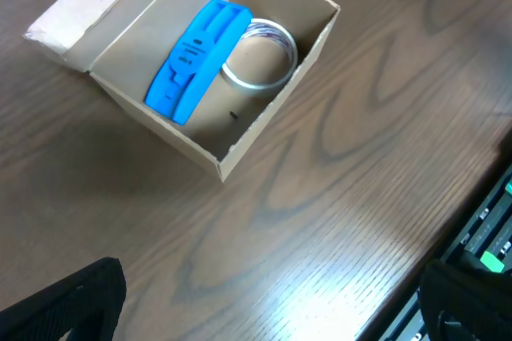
Operator: Quick sanity check: is the box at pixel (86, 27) closer than 35 inches to the end effector tips? (yes/no)
Robot: yes
Operator: Would you say the blue eraser is left or right of the gripper?
Robot: left
Operator: Would the blue eraser remain out ahead of the end effector after it moves 5 inches forward? (yes/no)
Robot: yes
Operator: how much up/down does the arm need to go, in the gripper's frame, to face the blue eraser straight on
I need it in inches.
Robot: 1.1 inches up
